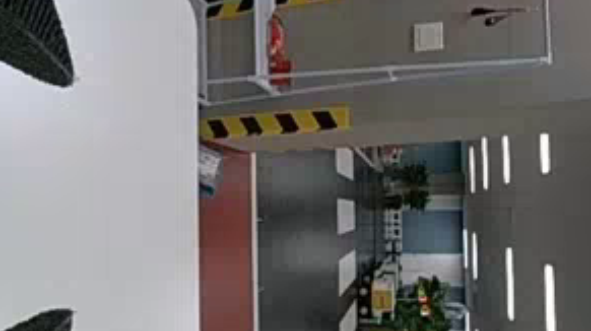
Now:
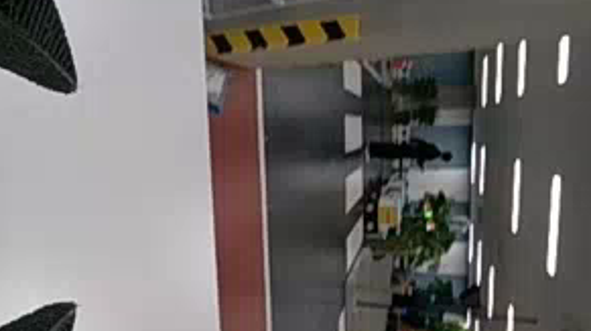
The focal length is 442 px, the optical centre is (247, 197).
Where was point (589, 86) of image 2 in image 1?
[574, 178]
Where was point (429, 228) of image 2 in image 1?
[424, 314]
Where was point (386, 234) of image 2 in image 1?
[381, 319]
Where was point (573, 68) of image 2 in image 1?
[555, 159]
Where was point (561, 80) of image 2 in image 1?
[545, 170]
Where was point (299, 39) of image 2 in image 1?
[293, 127]
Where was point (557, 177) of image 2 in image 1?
[549, 266]
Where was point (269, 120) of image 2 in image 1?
[262, 202]
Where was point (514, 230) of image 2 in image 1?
[511, 319]
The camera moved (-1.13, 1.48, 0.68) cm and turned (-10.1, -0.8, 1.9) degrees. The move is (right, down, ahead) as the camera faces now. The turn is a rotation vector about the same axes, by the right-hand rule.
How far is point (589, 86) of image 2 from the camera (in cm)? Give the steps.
Same point in image 1: (574, 178)
Lens distortion: small
Without the rotation = (574, 178) rotated by (10.1, 0.8, -1.9) degrees = (590, 86)
Parallax in x = 590 - 589 = 1 px, too small to triangulate
Depth ≈ 451.1 cm
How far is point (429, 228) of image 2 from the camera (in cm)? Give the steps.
Same point in image 1: (424, 314)
Lens distortion: small
Without the rotation = (424, 314) rotated by (10.1, 0.8, -1.9) degrees = (428, 228)
Parallax in x = 428 - 429 = -1 px, too small to triangulate
Depth ≈ 880.4 cm
